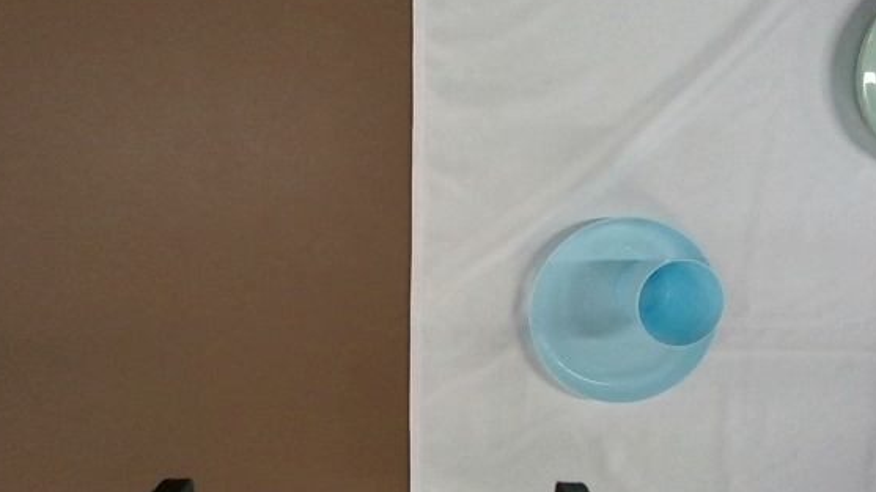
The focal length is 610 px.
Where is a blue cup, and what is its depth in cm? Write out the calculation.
Position in the image: (680, 301)
Edges: (617, 302), (722, 302)
Span in pixels = 722 - 617 = 105 px
Actual span ~ 9.4 cm
Depth = focal length * actual span / span in pixels = 610 * 9.4 / 105 = 54.6 cm
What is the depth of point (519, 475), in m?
0.634
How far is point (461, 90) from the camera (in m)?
0.570
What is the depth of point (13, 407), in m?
0.623
